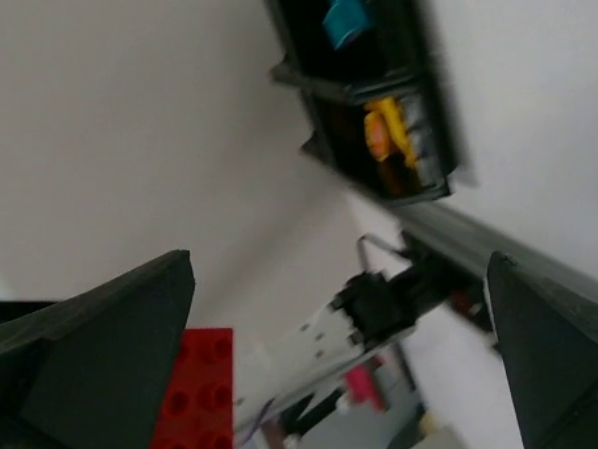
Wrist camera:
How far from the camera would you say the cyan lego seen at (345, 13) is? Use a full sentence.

Relative to the camera, the cyan lego seen at (345, 13) sits at a depth of 493 millimeters.

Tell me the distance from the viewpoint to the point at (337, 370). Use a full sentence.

The point at (337, 370) sits 627 millimeters from the camera.

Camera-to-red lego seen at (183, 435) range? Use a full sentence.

The red lego seen at (183, 435) sits 173 millimeters from the camera.

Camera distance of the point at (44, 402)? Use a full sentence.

The point at (44, 402) appears at a camera distance of 86 millimeters.

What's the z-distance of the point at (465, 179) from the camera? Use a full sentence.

By my estimate, the point at (465, 179) is 504 millimeters from the camera.

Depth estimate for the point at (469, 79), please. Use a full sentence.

In this image, the depth of the point at (469, 79) is roughly 414 millimeters.

